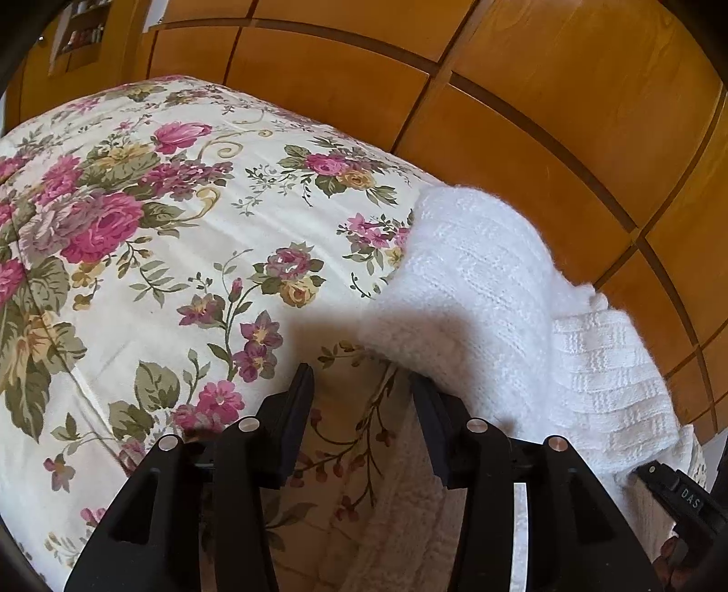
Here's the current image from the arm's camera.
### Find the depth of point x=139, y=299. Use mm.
~93 mm

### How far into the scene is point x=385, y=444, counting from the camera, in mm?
~105 mm

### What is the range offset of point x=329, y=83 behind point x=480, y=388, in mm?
~228 mm

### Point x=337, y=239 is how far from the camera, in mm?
~165 mm

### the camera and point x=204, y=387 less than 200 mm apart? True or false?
true

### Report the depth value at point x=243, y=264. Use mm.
~128 mm

